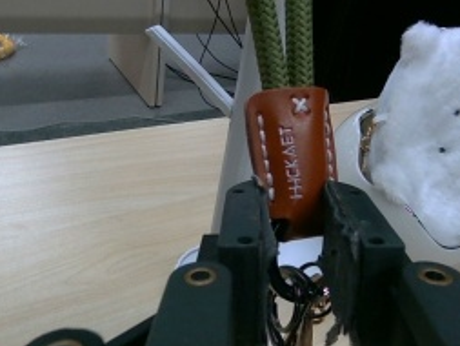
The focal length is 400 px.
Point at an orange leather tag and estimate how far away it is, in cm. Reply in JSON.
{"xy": [286, 111], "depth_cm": 9.2}
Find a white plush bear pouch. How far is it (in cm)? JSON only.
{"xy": [459, 111], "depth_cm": 26.1}
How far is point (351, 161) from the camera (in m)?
0.267
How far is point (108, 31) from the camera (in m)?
1.456
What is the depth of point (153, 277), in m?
0.270
